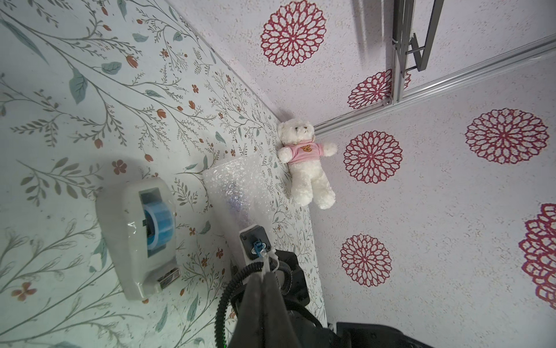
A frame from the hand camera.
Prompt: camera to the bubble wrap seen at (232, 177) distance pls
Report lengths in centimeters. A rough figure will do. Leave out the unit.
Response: 35

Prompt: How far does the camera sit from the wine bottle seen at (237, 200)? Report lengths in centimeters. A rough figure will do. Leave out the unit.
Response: 35

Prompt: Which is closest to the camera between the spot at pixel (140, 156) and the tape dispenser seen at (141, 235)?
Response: tape dispenser seen at (141, 235)

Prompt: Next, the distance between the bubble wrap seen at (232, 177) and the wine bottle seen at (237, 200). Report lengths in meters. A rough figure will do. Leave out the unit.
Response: 0.04

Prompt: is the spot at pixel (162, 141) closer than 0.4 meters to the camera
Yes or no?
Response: Yes.

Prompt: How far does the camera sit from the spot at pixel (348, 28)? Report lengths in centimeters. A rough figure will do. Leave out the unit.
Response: 49

